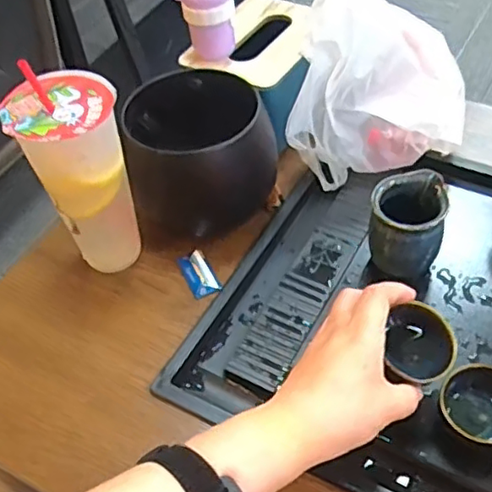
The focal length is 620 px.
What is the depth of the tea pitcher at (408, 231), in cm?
55.5
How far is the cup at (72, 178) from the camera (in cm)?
53.9
